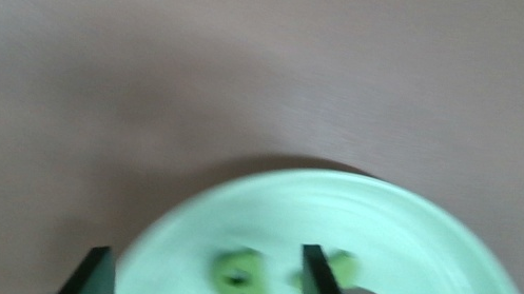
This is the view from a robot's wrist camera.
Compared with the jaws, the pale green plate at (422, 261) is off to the right.
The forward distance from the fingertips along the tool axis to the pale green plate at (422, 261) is 0.02 m.
